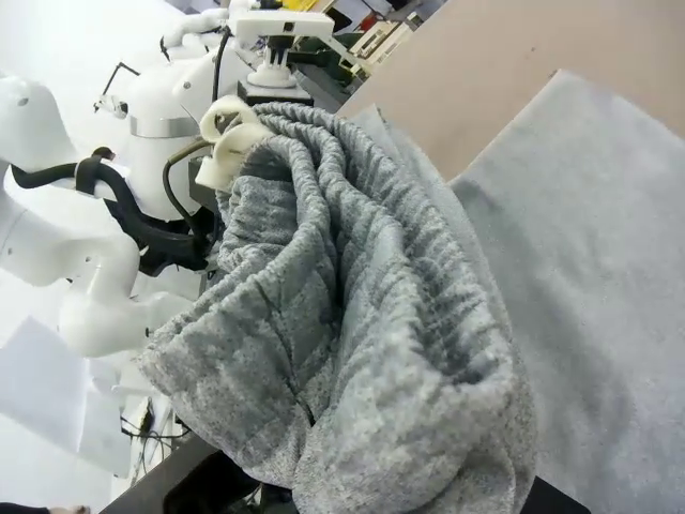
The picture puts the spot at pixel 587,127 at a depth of 0.245 metres.
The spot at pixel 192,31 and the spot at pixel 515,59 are 2.055 metres apart.
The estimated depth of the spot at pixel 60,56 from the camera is 2.016 metres.
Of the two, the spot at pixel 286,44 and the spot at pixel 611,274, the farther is the spot at pixel 286,44.
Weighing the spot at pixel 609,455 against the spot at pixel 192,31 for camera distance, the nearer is the spot at pixel 609,455.
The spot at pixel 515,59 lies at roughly 0.349 metres from the camera.
